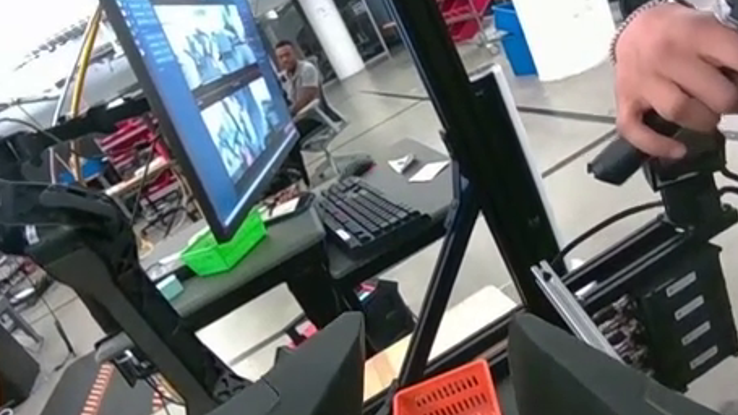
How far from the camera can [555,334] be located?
0.090 metres

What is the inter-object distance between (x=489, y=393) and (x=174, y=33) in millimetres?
703

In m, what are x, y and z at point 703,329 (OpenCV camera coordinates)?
(0.445, 0.163, 0.668)

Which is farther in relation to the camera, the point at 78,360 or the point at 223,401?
the point at 78,360

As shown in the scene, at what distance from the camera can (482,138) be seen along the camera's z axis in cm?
54.0

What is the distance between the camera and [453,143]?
0.541m

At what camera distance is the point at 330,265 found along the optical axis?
97.5 centimetres

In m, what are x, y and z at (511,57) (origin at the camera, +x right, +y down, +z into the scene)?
(1.342, -1.400, 4.970)

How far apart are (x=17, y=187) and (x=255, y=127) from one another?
69.2 centimetres

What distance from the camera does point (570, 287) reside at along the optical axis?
673 millimetres

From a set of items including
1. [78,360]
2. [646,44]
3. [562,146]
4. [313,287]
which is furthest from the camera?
[78,360]

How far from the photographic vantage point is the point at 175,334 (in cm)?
51.0

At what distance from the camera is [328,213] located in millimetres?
1110

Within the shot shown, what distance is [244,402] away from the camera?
6.7cm

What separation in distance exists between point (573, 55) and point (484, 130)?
159.99 inches

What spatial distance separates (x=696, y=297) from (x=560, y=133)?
300.3 cm

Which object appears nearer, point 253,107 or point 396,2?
point 396,2

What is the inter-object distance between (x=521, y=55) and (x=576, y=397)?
5.142 m

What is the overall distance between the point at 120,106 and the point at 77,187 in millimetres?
616

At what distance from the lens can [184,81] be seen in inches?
32.41

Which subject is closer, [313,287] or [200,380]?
[200,380]

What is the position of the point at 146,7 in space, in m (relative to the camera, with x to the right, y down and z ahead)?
(-0.316, -0.284, 0.779)

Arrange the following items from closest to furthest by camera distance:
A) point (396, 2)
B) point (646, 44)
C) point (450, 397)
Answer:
1. point (646, 44)
2. point (396, 2)
3. point (450, 397)
